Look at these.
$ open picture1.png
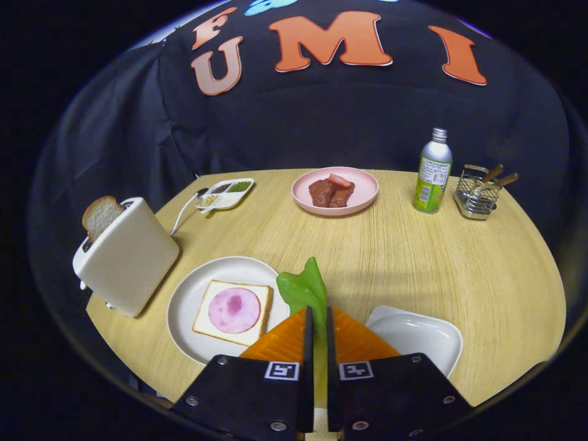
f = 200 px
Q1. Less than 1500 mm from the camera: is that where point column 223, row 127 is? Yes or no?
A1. Yes

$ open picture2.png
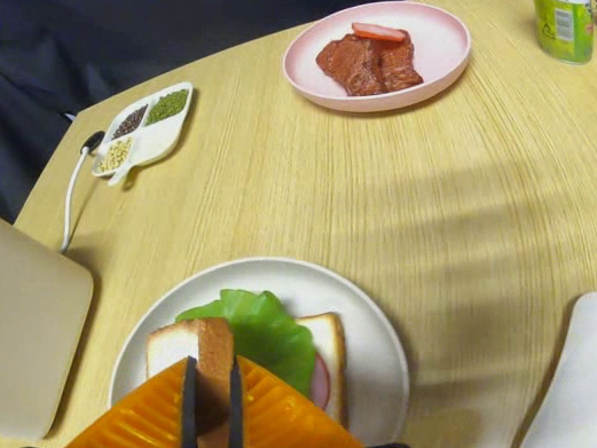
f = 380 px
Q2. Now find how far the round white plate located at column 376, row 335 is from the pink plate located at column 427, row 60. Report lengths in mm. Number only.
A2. 298

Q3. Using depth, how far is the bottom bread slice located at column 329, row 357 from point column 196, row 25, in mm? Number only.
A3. 673

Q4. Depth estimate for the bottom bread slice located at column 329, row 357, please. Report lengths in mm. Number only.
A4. 197

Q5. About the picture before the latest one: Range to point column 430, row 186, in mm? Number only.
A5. 298

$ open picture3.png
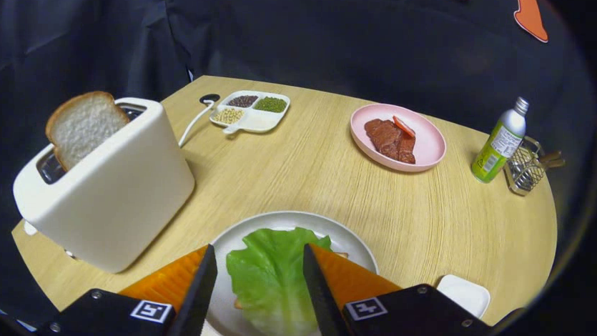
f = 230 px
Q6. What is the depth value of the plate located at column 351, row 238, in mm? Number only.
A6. 268

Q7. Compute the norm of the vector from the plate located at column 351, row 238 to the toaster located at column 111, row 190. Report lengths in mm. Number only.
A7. 272

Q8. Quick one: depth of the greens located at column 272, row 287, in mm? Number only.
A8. 205

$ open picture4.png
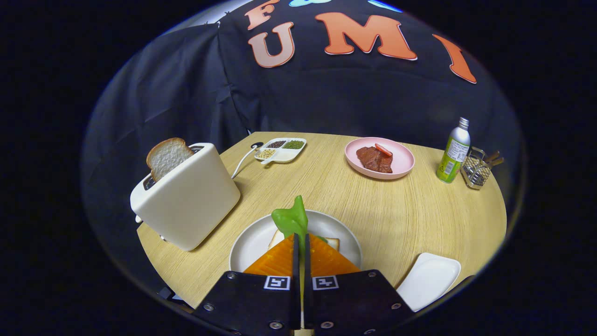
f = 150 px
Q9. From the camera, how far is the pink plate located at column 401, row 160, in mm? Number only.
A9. 368

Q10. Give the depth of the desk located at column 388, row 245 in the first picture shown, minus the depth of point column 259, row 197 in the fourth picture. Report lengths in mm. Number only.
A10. -50

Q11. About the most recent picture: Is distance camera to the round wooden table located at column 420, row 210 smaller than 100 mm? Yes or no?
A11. No

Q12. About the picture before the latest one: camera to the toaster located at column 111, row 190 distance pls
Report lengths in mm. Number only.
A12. 177

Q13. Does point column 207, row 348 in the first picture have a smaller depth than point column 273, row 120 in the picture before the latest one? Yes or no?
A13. Yes

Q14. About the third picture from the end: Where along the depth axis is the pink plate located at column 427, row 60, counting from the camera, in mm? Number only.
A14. 330

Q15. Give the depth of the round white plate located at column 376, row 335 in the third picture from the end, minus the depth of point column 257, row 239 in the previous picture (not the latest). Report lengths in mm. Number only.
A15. -51

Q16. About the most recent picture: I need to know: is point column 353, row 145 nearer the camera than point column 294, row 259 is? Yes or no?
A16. No

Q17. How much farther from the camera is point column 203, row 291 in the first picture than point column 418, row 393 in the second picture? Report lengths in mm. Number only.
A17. 98

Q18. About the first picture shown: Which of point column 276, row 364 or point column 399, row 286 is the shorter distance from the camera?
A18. point column 276, row 364

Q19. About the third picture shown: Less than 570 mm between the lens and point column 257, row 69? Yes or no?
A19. No

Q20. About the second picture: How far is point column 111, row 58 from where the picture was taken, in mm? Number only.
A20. 697

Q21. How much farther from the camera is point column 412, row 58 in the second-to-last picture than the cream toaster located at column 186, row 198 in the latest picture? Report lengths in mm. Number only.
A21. 305

